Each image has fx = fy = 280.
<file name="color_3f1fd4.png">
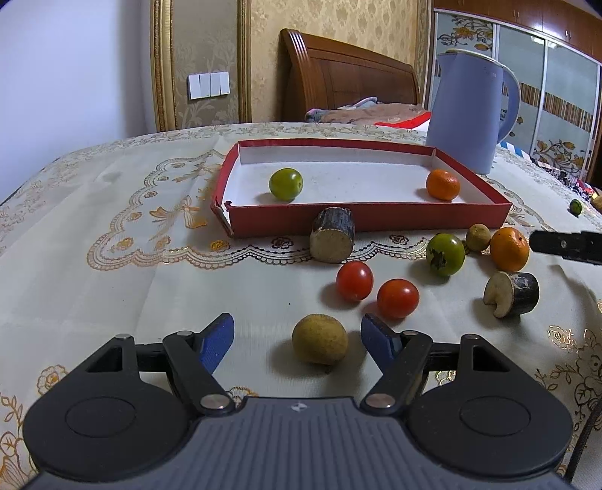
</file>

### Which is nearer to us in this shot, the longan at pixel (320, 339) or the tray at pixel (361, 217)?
the longan

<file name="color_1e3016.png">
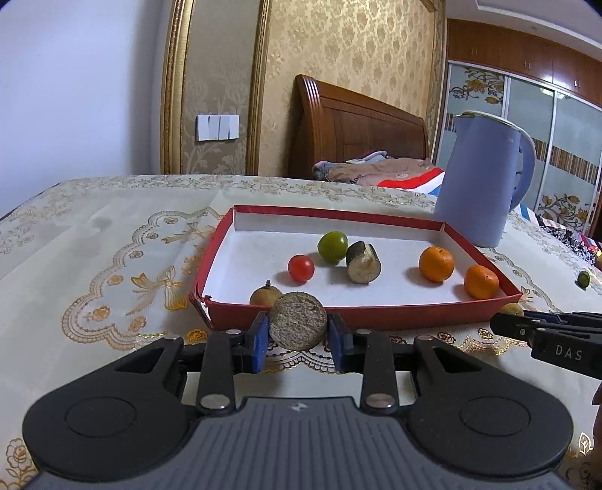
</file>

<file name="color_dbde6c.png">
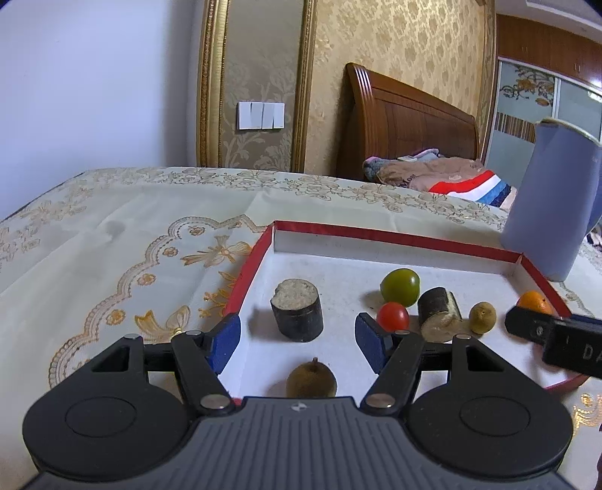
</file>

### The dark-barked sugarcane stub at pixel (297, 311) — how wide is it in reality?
3.2cm

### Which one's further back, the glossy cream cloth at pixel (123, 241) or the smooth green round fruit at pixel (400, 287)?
the glossy cream cloth

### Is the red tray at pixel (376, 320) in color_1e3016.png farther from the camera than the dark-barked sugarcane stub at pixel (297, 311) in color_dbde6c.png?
yes

